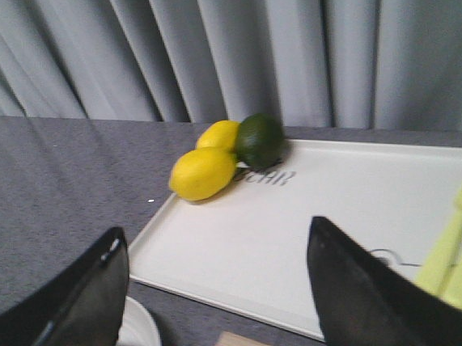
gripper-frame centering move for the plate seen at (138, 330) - 72 mm left, 220 mm down.
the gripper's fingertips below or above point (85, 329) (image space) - Above.
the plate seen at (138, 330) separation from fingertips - 298 mm.
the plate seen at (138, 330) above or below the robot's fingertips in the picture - Below.
